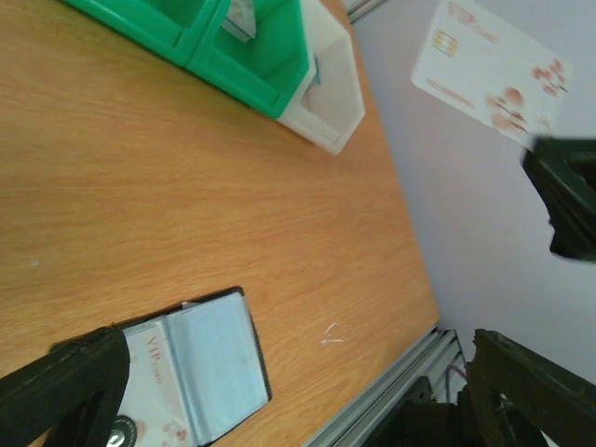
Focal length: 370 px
From the viewpoint of this photo, the spot at pixel (116, 90) is 29.3 cm away.
The z-distance from the camera to the spot at pixel (301, 83) is 39.6 cm.
The distance from the spot at pixel (467, 28) to the spot at pixel (301, 83) is 24.6 cm.
The image puts the spot at pixel (184, 326) at a depth of 26.8 cm.
The spot at pixel (478, 295) appears at a camera distance of 69.4 cm.
Taking depth into account, the spot at pixel (553, 373) and the spot at pixel (478, 295) are 70.4 cm apart.
The spot at pixel (282, 108) lies at roughly 40.2 cm from the camera.
